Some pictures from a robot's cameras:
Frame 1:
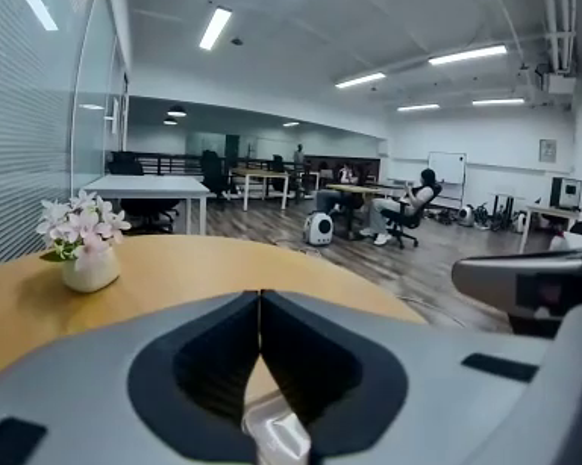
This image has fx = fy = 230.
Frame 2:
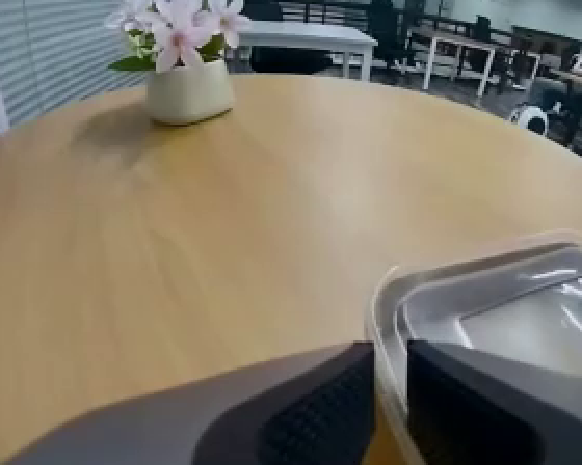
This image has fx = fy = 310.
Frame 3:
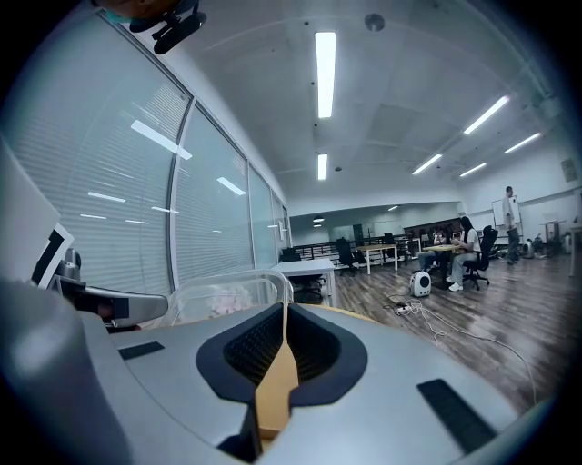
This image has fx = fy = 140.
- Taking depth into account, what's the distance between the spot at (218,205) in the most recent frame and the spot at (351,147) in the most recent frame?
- approximately 3.91m
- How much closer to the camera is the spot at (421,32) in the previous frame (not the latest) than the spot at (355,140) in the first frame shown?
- 2.74m
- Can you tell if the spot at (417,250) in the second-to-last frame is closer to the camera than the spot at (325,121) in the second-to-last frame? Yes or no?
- yes
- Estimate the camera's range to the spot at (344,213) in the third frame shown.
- approximately 4.61m
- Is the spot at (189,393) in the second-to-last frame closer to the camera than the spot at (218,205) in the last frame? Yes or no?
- yes
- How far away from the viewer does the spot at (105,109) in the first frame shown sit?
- approximately 1.67m
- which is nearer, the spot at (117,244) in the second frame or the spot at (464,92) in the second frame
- the spot at (117,244) in the second frame
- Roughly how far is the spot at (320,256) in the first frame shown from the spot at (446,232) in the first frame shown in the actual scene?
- approximately 2.88m
